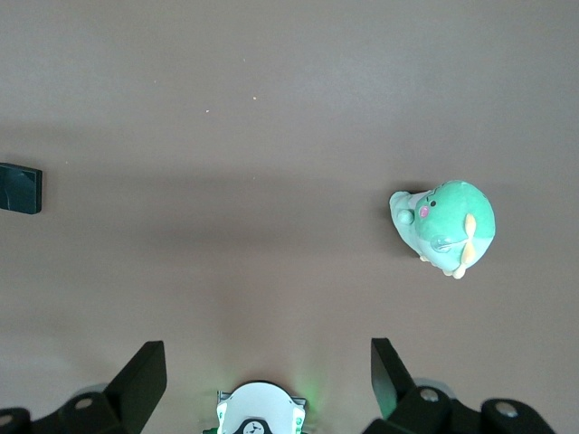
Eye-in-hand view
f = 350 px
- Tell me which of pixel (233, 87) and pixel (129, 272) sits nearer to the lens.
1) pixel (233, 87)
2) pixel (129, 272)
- 1
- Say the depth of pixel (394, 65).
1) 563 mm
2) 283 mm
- 1
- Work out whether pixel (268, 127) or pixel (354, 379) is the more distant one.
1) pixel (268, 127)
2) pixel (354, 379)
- 2
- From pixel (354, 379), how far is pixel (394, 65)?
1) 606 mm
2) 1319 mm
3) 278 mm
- 1
